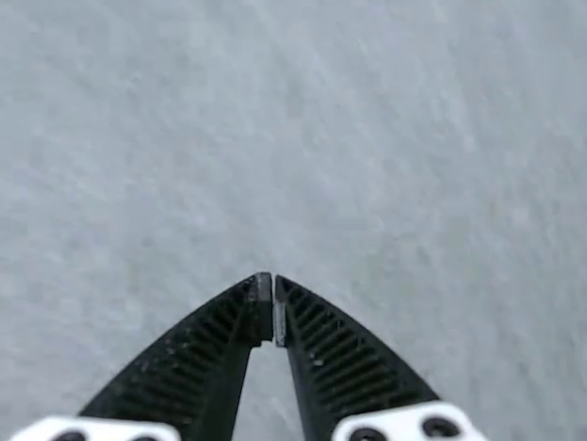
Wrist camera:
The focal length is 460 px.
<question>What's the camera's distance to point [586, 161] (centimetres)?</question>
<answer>about 32.9 cm</answer>
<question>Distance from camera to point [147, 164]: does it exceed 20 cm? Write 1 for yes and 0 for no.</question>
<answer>1</answer>
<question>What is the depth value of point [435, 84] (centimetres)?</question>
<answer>about 33.0 cm</answer>
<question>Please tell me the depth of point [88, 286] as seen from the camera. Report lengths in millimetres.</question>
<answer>about 243 mm</answer>
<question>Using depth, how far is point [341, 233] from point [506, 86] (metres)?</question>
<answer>about 0.182 m</answer>
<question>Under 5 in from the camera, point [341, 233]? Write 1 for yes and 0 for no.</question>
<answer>0</answer>
